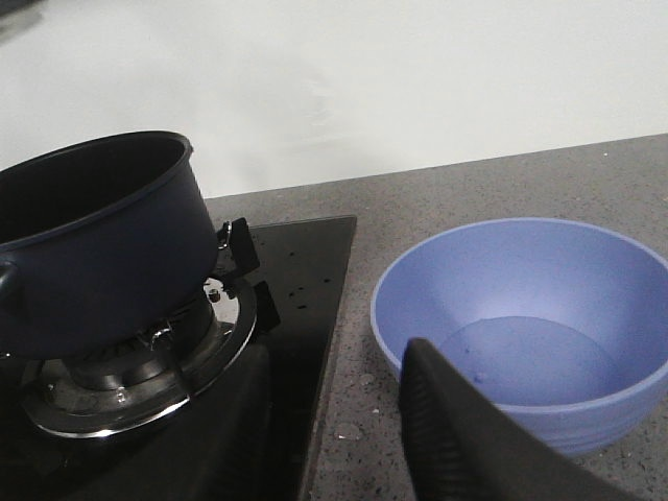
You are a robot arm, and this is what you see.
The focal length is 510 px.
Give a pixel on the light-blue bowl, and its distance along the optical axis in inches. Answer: column 521, row 312, 13.1 in
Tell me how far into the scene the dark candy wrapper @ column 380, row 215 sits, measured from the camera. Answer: I don't see any dark candy wrapper in this image.
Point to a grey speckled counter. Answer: column 500, row 188
